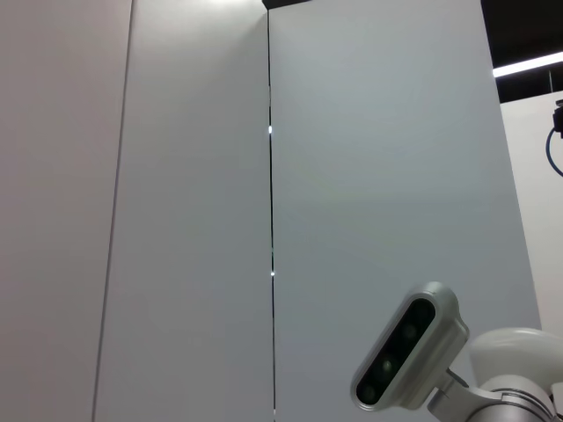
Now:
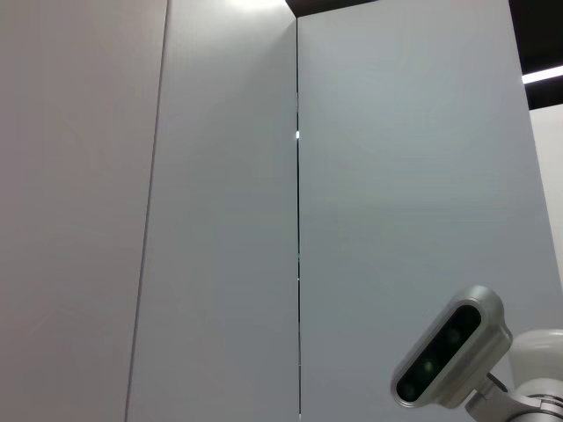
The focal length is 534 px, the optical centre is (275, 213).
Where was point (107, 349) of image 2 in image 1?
[71, 351]
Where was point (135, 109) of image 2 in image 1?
[98, 102]
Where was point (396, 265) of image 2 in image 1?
[369, 259]
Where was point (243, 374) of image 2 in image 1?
[215, 373]
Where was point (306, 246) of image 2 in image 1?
[280, 241]
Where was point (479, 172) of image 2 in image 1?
[451, 165]
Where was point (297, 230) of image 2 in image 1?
[271, 225]
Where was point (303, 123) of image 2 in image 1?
[276, 117]
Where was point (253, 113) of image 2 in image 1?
[224, 107]
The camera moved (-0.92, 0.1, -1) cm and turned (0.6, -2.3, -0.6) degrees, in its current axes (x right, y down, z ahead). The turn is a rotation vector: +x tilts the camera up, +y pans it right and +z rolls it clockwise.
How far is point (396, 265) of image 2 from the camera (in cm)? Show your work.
Same point in image 1: (369, 259)
Lens distortion: small
Without the rotation = (369, 259) rotated by (-0.6, 2.3, 0.6) degrees = (391, 266)
Parallax in x = 391 - 396 = -5 px, too small to triangulate
Depth ≈ 88.6 cm
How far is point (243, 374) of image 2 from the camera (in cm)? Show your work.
Same point in image 1: (215, 373)
Lens distortion: small
Without the rotation = (215, 373) rotated by (-0.6, 2.3, 0.6) degrees = (235, 378)
Parallax in x = 235 - 243 = -8 px, too small to triangulate
Depth ≈ 72.6 cm
